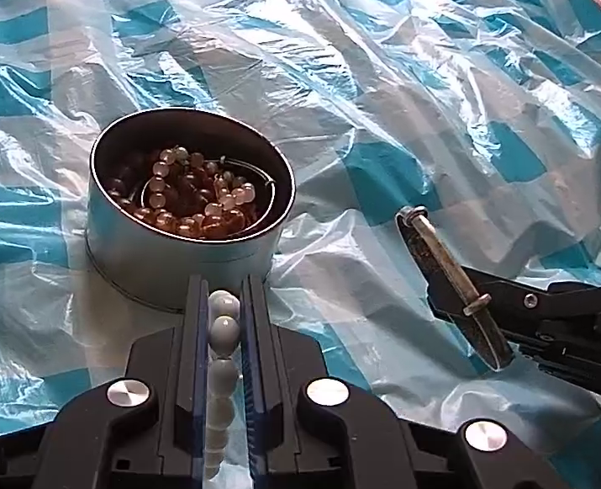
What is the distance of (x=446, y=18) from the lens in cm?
53.0

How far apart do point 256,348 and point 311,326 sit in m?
0.142

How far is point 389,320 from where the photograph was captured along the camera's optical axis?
0.251 metres

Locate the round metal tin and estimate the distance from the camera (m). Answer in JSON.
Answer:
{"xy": [189, 231], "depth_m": 0.224}

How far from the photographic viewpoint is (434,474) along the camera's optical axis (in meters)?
0.074

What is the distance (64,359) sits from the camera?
190mm

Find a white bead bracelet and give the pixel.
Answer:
(224, 329)

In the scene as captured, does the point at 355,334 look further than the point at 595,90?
No

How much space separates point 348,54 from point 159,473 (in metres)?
0.375

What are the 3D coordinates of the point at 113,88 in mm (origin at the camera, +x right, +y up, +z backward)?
(-121, 100, -309)

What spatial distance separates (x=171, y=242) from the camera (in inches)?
7.99

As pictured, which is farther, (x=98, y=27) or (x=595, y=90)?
(x=595, y=90)

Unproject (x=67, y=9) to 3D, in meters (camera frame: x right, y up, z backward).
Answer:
(-0.189, 0.190, -0.363)

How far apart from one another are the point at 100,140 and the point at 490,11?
0.547 m

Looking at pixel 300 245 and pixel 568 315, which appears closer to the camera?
pixel 568 315

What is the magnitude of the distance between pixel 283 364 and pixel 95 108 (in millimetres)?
259

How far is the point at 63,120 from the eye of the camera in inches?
10.98

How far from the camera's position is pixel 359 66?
381 mm

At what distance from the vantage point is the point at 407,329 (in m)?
0.247
